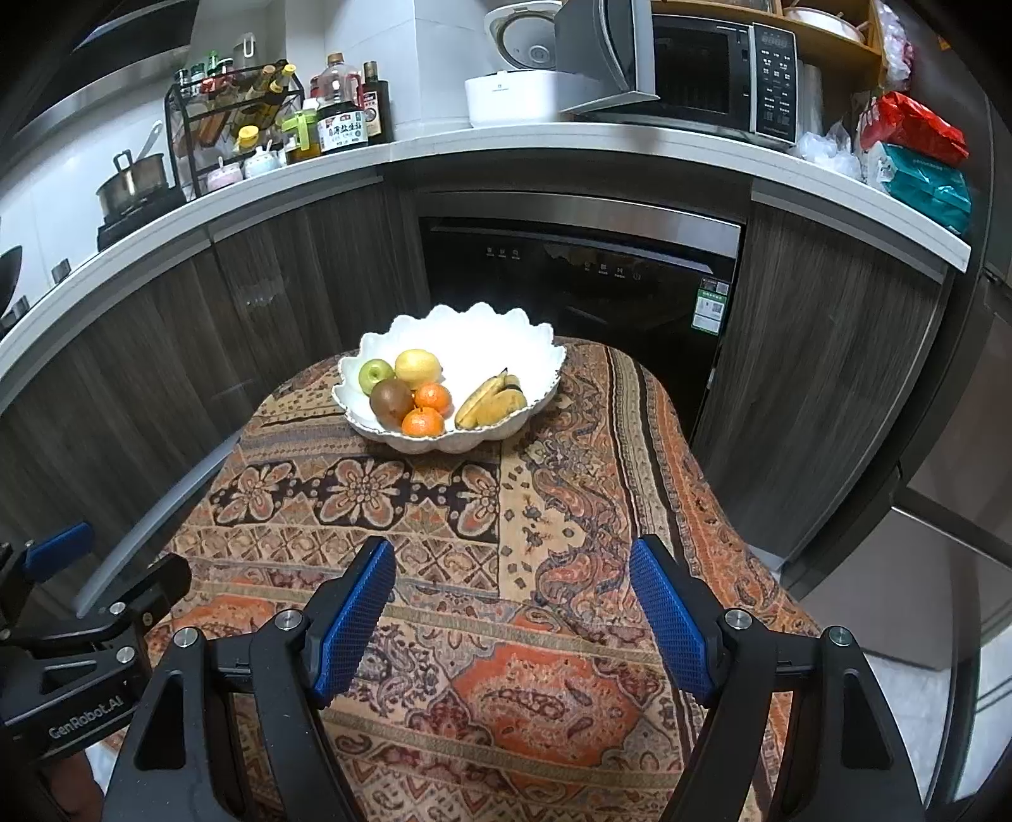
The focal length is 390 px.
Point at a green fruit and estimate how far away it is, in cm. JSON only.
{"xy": [374, 372], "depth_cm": 46.7}
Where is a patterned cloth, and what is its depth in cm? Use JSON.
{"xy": [511, 689], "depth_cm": 24.0}
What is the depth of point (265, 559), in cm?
32.4
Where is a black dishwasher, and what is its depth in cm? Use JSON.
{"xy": [655, 301], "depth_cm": 54.3}
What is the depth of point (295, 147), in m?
0.535
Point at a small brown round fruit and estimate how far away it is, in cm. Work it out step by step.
Position in the image: (391, 401)
Edges: (378, 421), (403, 381)
Size in pixels = √((403 - 378)² + (421 - 381)²) = 47 px
Actual size ≈ 5.4 cm
Depth = focal length · actual size / size in pixels = 390 · 5.4 / 47 = 44.8 cm
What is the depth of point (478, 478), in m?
0.402
